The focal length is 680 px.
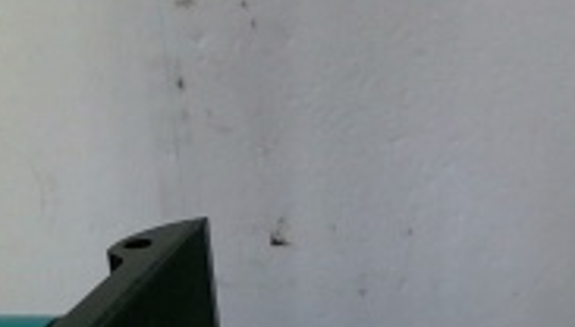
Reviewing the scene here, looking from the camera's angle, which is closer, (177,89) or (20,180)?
(177,89)

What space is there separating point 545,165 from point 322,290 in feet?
0.365

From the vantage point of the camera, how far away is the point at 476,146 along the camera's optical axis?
0.275 meters

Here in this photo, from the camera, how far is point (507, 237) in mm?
279

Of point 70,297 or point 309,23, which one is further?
point 70,297

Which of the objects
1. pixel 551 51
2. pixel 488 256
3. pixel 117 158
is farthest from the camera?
pixel 117 158

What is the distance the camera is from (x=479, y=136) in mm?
274

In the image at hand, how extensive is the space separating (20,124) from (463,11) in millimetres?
190

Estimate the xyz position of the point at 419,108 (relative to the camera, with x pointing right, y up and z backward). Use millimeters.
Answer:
(54, 23, -278)

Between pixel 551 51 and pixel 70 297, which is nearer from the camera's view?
pixel 551 51

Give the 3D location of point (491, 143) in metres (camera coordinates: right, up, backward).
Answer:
(0.084, 0.009, -0.274)

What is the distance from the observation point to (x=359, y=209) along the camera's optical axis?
0.291 metres

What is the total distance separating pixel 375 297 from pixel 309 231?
4.1 cm

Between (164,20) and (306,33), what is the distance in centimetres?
5.7

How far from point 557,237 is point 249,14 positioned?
0.156 m

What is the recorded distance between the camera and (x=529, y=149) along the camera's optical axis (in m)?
0.271

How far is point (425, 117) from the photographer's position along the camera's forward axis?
278 mm

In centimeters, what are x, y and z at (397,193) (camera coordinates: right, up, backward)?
(4.7, -1.2, -28.6)

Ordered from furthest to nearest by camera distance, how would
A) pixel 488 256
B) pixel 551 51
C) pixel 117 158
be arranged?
pixel 117 158 → pixel 488 256 → pixel 551 51

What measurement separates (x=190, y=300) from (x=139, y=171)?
0.710 feet

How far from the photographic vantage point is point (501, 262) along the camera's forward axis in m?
0.282

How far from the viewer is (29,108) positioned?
0.313 metres

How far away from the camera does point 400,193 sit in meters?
0.286
